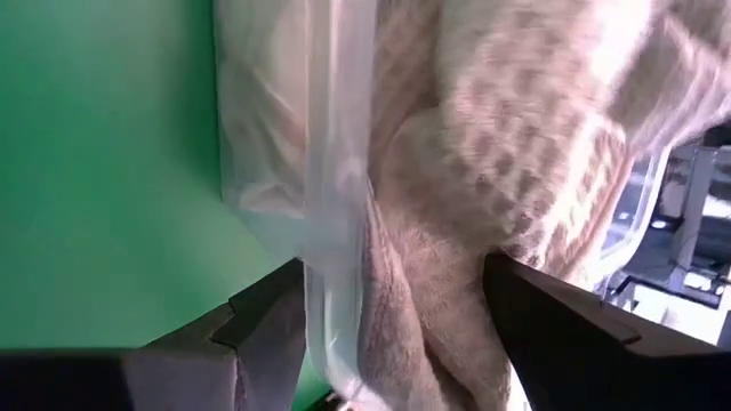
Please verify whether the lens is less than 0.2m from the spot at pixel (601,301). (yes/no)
Yes.
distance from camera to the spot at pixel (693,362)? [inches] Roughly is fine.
2in.
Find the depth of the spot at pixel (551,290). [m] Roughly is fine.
0.08m.
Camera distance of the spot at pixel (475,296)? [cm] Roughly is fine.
11cm.
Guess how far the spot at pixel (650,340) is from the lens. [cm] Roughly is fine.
6cm.
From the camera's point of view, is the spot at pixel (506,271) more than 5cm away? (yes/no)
Yes.
